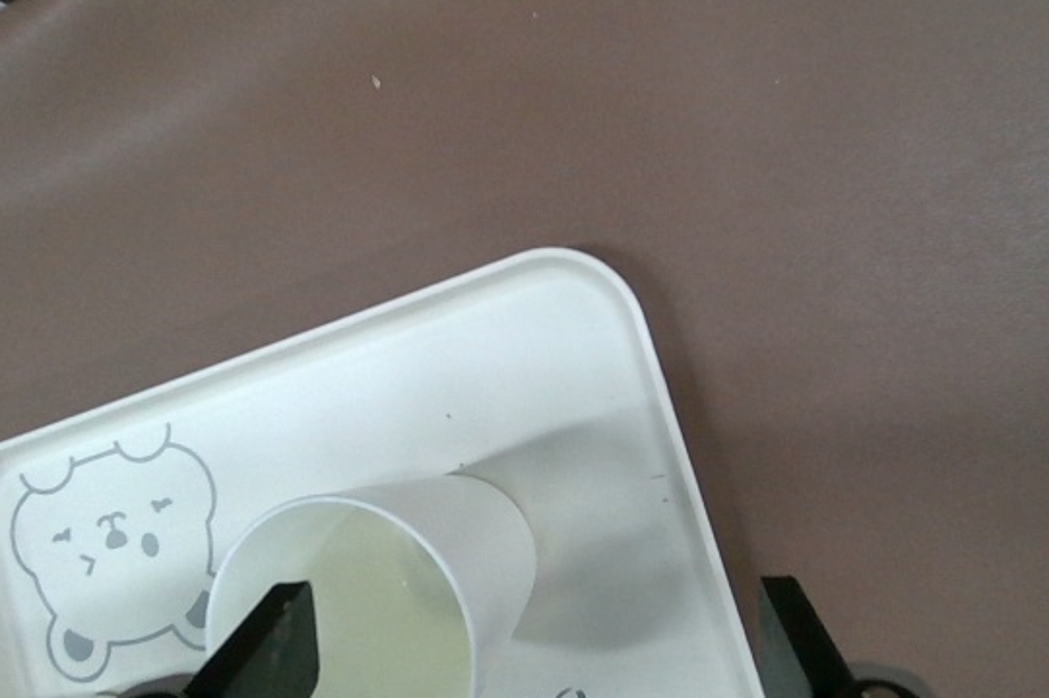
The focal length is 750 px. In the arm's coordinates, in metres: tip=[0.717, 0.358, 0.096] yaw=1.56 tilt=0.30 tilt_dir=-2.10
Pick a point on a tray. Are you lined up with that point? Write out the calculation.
Tray: at (543, 355)
Spot straight below the gripper: (623, 502)
Error right in the picture: about -0.028 m
Error up in the picture: about 0.051 m
Picture right, in the arm's axes = (cos(yaw), sin(yaw)) = (cos(1.56), sin(1.56)) = (0.011, 1.000)
Picture up, in the arm's axes = (-sin(yaw), cos(yaw)) = (-1.000, 0.011)
Move = error right * picture right + error up * picture up = -0.028 * (0.011, 1.000) + 0.051 * (-1.000, 0.011) = (-0.051, -0.027) m
Goal = tip + move = (0.717, 0.358) + (-0.051, -0.027) = (0.666, 0.331) m
Length of the move = sqrt((-0.051)^2 + (-0.027)^2) = 0.058 m
Lined up (within 0.02 m)? 0.058 >= 0.02, so no
